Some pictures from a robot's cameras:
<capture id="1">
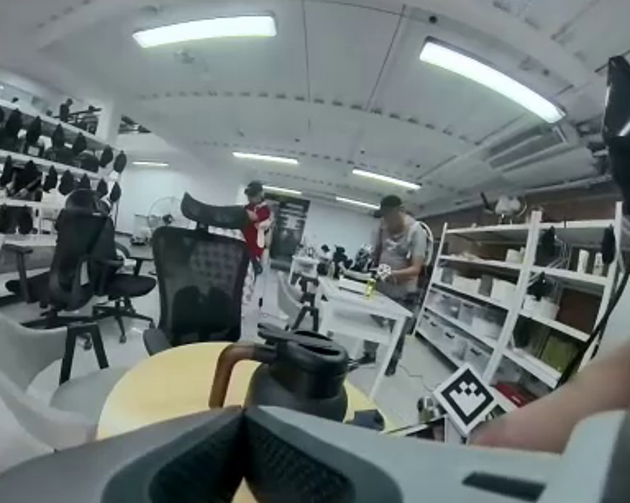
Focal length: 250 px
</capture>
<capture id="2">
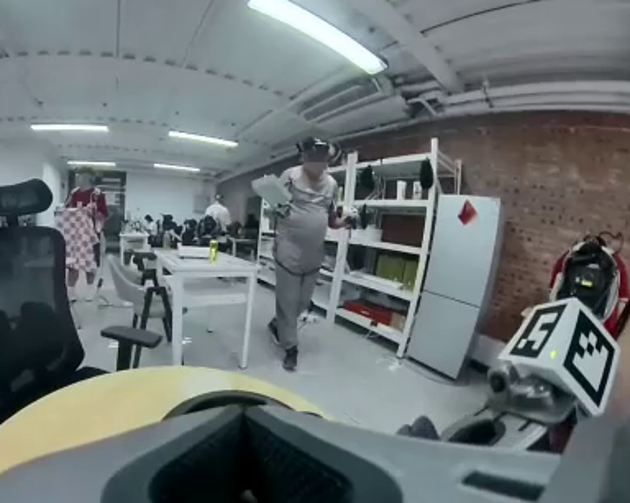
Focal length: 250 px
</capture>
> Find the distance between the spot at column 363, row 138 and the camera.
144.8 inches, roughly.
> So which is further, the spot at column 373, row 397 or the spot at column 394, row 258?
The spot at column 394, row 258, by depth.
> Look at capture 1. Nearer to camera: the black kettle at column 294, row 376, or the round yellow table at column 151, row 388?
Closer: the black kettle
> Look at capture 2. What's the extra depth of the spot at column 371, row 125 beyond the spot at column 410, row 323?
That's about 44.9 inches.
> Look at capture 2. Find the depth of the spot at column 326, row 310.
Estimated at 127.1 inches.
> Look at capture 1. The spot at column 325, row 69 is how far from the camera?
That's 97.2 inches.
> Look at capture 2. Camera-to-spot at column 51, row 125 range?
Looks like 87.5 inches.
